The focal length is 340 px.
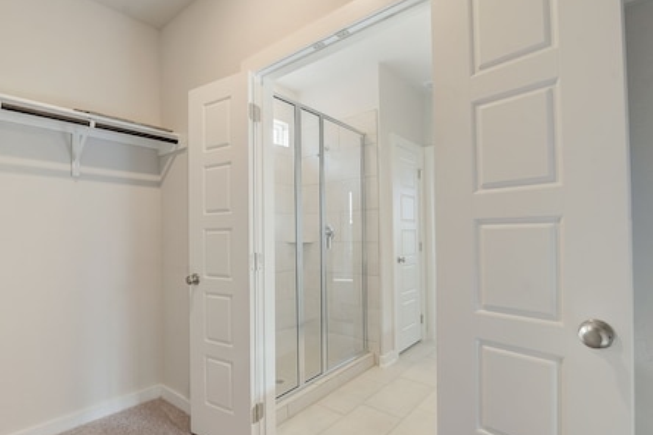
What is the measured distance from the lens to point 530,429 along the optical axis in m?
1.04

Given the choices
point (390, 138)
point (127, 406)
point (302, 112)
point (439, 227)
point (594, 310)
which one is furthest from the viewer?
point (390, 138)

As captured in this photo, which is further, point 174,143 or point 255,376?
point 174,143

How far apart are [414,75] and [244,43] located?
2.31 m

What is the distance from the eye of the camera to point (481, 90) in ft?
3.80

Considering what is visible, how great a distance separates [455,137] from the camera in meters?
1.21

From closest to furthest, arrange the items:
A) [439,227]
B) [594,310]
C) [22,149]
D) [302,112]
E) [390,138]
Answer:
1. [594,310]
2. [439,227]
3. [22,149]
4. [302,112]
5. [390,138]

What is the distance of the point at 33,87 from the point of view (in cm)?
191

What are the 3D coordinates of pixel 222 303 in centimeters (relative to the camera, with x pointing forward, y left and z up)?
(191, 62, -50)

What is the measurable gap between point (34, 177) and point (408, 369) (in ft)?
10.8

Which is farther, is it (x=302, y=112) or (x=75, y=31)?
(x=302, y=112)

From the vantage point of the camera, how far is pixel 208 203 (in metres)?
1.99

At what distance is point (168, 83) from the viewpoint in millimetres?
2502

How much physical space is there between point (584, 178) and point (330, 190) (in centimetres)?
239

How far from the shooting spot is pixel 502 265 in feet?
3.65

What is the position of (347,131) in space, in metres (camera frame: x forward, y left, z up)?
(3.45, -0.17, 0.84)

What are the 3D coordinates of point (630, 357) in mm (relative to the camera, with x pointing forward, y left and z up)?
(932, -720, -343)

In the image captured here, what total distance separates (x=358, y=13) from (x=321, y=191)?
70.6 inches

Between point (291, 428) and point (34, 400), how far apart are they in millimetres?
1582

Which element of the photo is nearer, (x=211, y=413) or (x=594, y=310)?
(x=594, y=310)

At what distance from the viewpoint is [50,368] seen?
1.88m

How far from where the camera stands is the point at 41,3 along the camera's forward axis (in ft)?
6.47

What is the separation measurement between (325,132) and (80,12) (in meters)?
2.07
